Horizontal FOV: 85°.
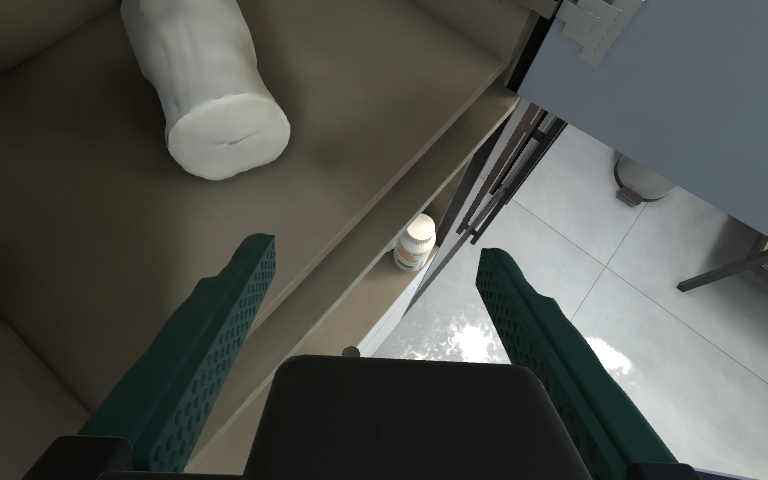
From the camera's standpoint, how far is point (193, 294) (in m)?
0.118

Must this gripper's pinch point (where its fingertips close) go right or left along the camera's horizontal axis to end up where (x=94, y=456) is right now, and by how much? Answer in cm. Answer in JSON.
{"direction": "left", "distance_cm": 4.4}

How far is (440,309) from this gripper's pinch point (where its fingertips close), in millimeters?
1459

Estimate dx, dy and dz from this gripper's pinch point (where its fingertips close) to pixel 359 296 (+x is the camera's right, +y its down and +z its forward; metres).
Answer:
(-0.042, 0.093, 0.585)

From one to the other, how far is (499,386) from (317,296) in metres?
0.284

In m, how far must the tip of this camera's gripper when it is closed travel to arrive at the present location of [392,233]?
0.178

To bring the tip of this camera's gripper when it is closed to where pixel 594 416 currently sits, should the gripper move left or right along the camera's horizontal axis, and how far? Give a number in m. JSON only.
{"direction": "right", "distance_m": 0.046}

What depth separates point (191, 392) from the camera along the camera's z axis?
0.089 m

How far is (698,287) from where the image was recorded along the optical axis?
5.542ft

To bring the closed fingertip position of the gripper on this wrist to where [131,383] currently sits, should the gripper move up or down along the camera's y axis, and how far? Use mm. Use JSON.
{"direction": "down", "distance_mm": 21}

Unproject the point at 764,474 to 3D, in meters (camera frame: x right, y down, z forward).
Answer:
(1.315, 0.811, 1.450)

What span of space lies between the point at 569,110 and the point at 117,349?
1.259 ft

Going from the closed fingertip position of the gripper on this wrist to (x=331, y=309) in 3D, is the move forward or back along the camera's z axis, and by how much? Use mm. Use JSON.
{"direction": "forward", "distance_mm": 158}

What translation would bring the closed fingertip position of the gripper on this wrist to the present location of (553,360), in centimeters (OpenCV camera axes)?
(4.4, 2.2, -6.5)

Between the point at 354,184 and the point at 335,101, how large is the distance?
0.078 m

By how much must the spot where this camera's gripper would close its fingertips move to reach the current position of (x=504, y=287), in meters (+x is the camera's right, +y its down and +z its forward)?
(0.042, 0.008, -0.031)

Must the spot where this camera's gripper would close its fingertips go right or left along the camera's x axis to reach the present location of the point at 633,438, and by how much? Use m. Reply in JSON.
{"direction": "right", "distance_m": 0.051}

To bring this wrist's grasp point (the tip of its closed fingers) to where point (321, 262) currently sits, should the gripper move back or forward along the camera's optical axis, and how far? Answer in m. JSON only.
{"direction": "forward", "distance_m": 0.164}

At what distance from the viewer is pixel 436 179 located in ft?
1.202

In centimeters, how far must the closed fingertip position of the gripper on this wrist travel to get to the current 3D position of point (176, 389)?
9.5
